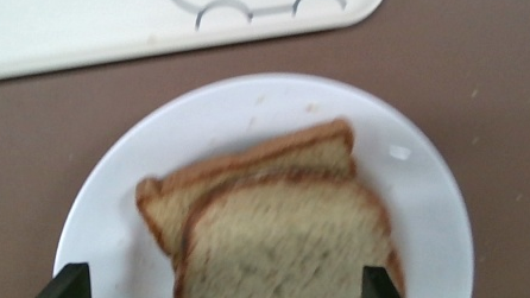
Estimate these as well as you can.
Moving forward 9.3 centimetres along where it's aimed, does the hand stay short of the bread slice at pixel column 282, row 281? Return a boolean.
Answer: false
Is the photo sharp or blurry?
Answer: The photo is somewhat blurry, with soft edges and little fine detail.
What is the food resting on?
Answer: A white round plate
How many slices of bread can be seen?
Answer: Two slices
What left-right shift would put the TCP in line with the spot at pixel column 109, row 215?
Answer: Something like 6.4 centimetres left.
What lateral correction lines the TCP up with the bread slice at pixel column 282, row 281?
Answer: Close to 2.1 centimetres right.
